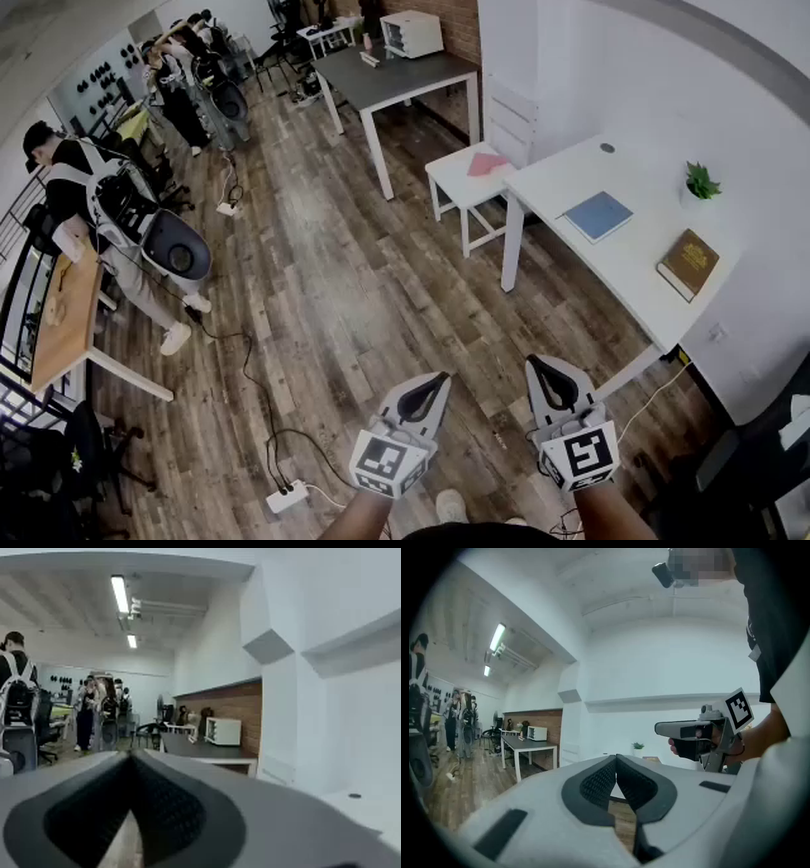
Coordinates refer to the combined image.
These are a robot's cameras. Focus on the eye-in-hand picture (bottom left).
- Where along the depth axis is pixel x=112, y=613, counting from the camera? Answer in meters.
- Around 4.134 meters.
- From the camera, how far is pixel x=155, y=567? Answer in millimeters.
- It's about 1226 millimeters away.
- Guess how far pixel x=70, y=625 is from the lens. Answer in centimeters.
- The depth is 412.3 centimeters.
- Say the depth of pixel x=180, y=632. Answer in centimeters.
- The camera is 508.2 centimeters from pixel x=180, y=632.
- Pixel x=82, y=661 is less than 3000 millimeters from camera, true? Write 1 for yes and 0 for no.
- 0
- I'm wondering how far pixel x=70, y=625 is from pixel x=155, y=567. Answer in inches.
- I get 170.4 inches.
